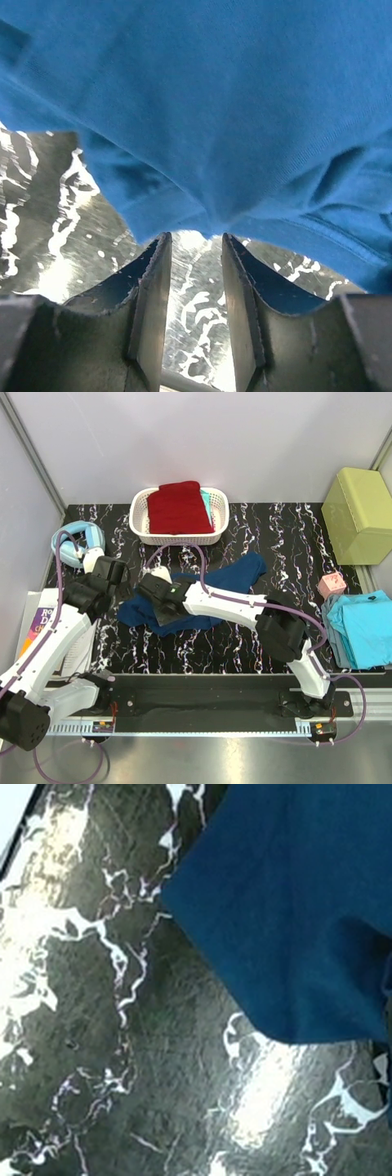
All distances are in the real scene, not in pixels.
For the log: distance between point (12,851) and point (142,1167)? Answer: ~14.1 cm
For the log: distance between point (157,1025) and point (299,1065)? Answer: ~6.0 cm
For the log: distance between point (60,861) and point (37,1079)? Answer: ~9.1 cm
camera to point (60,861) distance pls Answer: Depth: 29.6 cm.
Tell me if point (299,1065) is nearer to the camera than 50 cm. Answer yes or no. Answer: yes
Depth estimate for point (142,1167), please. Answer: 31.9 cm or so.
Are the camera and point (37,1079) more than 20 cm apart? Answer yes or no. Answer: yes
